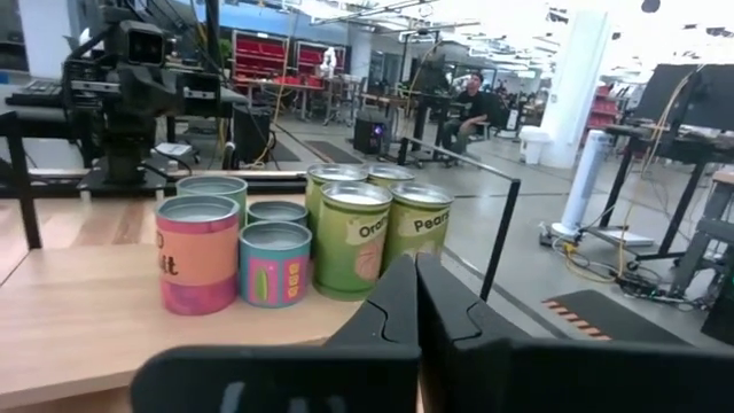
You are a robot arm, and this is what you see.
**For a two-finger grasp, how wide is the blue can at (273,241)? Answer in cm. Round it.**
I'd say 6cm.

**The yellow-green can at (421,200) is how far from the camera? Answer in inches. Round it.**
It's roughly 14in from the lens.

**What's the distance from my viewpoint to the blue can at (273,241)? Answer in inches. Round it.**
Maybe 14in.

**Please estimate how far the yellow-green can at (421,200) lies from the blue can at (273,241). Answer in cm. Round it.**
That's roughly 15cm.

